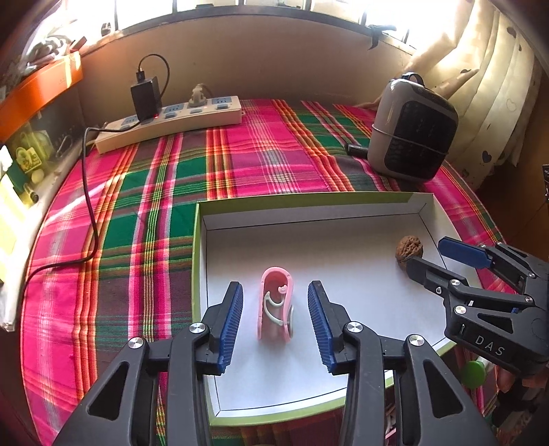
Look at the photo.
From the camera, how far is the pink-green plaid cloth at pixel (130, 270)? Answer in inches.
5.8 inches
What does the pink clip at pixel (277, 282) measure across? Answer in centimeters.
2.0 centimeters
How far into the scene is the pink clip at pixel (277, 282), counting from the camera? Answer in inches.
5.5 inches
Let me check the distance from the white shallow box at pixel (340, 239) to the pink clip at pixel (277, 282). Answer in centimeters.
7.5 centimeters
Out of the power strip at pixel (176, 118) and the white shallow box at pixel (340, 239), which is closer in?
the white shallow box
